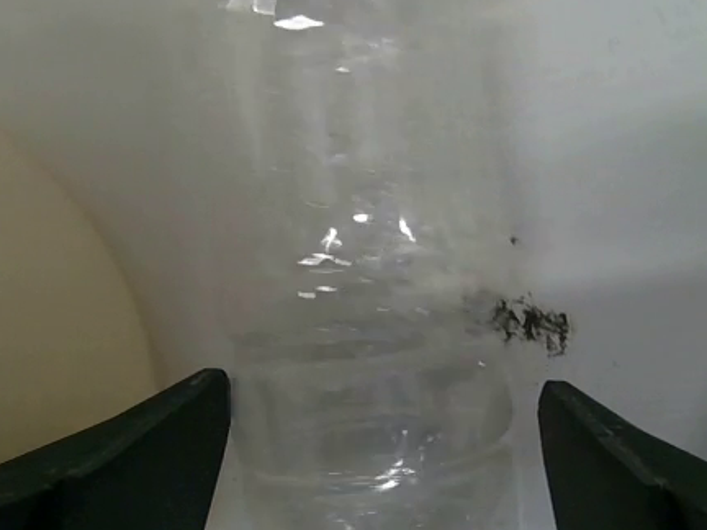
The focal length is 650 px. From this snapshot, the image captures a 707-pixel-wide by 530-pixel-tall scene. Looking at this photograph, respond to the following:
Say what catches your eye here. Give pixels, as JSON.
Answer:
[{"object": "clear bottle", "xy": [375, 329]}]

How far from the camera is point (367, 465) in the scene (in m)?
0.18

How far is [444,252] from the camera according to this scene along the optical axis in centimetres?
17.4

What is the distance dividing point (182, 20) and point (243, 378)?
103mm

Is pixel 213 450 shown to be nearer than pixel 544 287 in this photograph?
Yes

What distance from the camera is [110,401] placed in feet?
0.61

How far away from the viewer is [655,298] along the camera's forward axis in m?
0.16

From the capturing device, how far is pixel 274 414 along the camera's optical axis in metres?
0.18

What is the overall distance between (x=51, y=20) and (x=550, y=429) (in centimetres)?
18.2

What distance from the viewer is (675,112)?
16.0 centimetres

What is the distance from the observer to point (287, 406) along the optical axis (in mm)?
181

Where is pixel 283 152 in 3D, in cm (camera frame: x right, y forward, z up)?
(-1.9, 18.5, 3.1)

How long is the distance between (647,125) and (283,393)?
121 mm

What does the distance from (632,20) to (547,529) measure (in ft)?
0.45

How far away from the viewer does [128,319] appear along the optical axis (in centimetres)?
19.0

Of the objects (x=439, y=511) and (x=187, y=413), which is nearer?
(x=187, y=413)

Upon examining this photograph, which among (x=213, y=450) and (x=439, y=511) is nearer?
(x=213, y=450)

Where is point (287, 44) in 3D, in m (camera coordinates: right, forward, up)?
(-0.018, 0.185, 0.060)
